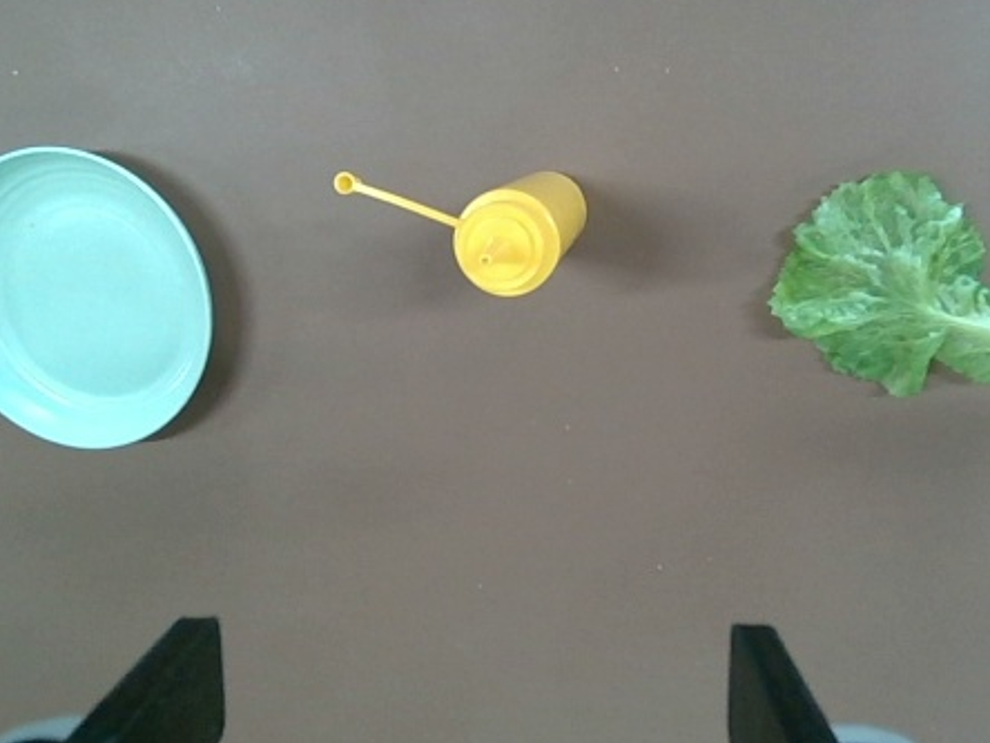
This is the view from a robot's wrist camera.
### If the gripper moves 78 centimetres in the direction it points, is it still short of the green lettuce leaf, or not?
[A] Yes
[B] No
B

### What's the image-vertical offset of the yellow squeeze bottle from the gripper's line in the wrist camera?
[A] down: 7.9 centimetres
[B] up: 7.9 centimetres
B

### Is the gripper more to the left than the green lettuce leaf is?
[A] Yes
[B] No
A

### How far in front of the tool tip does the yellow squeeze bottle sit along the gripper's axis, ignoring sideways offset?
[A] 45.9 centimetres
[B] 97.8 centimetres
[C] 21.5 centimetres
C

